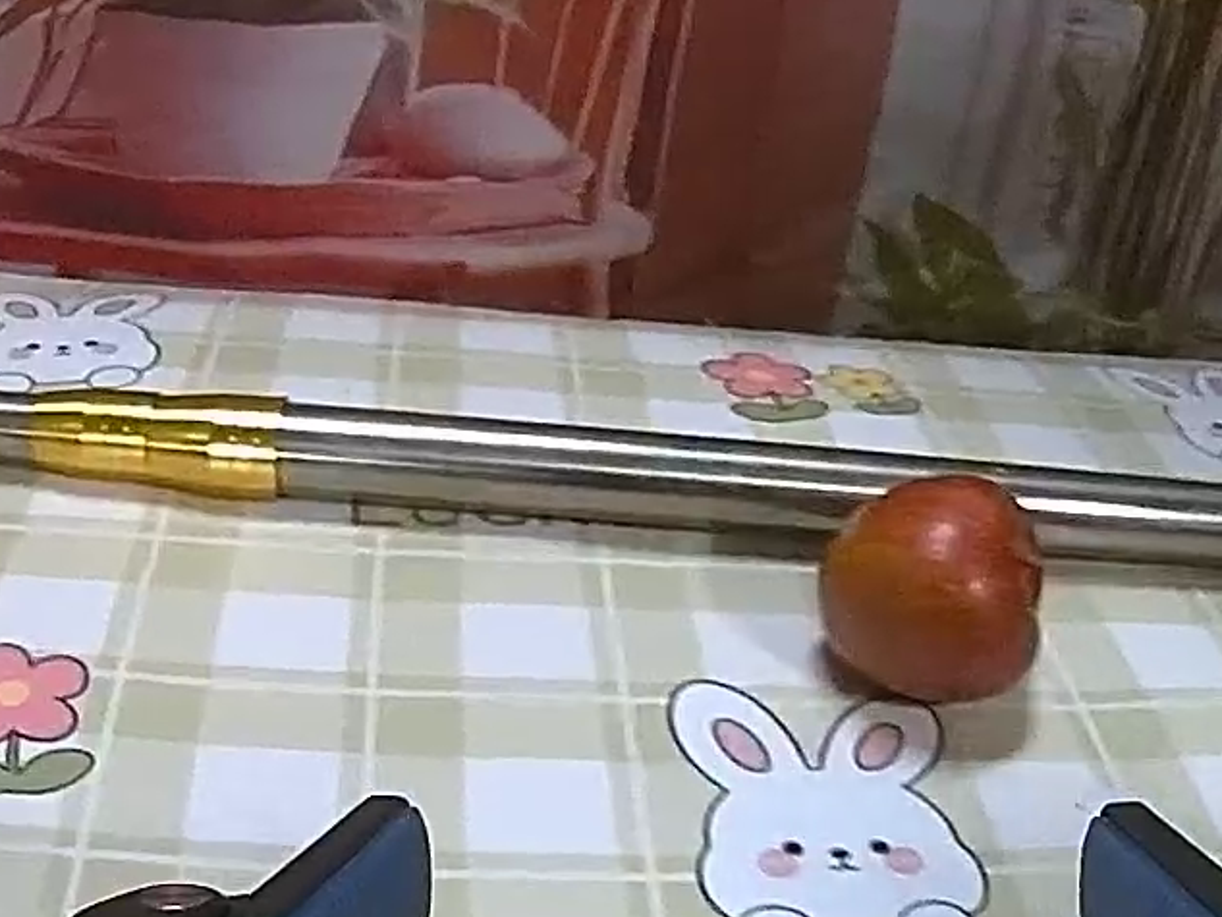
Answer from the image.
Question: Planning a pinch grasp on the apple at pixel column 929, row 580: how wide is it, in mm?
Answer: Around 57 millimeters, I'd say.

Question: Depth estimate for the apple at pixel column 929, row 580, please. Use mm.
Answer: 352 millimeters.

